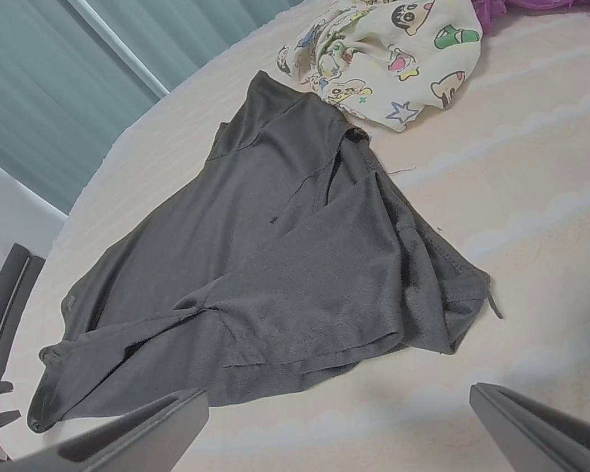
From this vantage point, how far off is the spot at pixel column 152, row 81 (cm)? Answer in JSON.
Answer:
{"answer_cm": 149}
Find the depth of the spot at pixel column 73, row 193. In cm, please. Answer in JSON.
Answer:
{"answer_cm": 209}
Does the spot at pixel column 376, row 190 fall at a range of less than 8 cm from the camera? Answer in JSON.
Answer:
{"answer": false}
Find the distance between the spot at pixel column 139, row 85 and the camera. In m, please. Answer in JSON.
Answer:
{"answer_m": 1.50}
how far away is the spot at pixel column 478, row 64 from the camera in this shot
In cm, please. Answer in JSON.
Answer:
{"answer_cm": 24}
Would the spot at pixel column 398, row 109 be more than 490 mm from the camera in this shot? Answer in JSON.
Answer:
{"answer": false}
